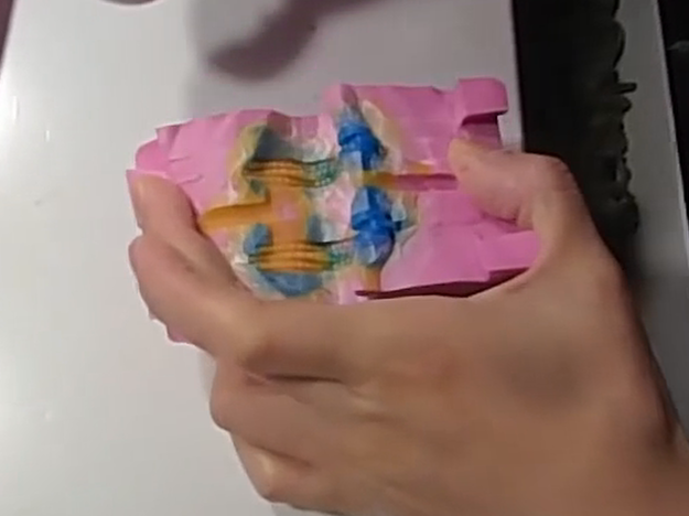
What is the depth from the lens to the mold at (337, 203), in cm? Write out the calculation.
Edge pixels: (134, 165), (502, 143)
Real size across the view ≈ 9.8 cm
Size in the image = sqrt((502 - 134)^2 + (165 - 143)^2) = 369 px
Focal length ≈ 830 px
Depth = focal length * real size / size in the image = 830 * 9.8 / 369 = 22.0 cm
